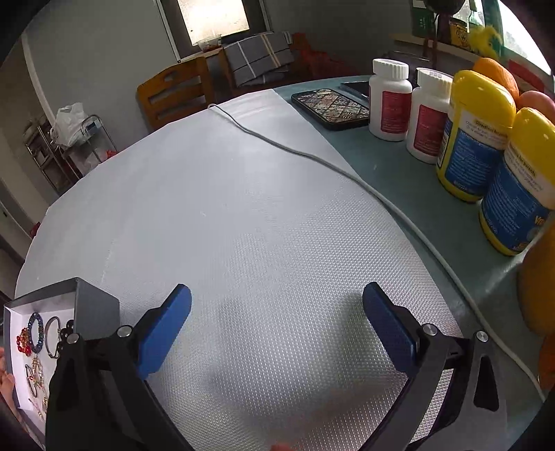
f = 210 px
1. camera to point 101,194 distance pls
Roughly is fine. Answer in a sentence.
Looking through the camera, point 101,194 is about 288 mm away.
2. What depth would a depth sensor at the camera report for point 327,299? Roughly is fine. Answer in a sentence.
As far as I can tell, point 327,299 is 119 mm from the camera.
3. Based on this photo, what's the distance between point 101,194 and point 327,299? Roughly is fine. Answer in a sentence.
In the real scene, point 101,194 and point 327,299 are separated by 397 mm, point to point.
